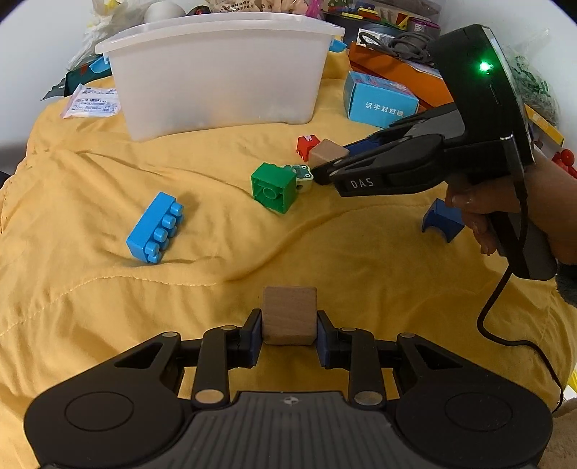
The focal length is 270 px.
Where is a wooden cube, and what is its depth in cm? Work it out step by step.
Location: (289, 315)
Edges: (289, 286), (289, 345)
Size in the image = 345 - 286 = 59 px
Physical size ≈ 3.2 cm
Distance = focal length · physical size / size in the image = 270 · 3.2 / 59 = 14.6 cm
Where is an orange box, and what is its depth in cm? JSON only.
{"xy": [396, 68], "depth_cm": 35.6}
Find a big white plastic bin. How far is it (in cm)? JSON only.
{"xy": [220, 72], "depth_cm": 22.9}
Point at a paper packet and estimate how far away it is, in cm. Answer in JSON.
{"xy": [92, 102], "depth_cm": 28.6}
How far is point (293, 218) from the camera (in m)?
0.213
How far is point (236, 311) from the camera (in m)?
0.162
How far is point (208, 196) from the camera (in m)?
0.218
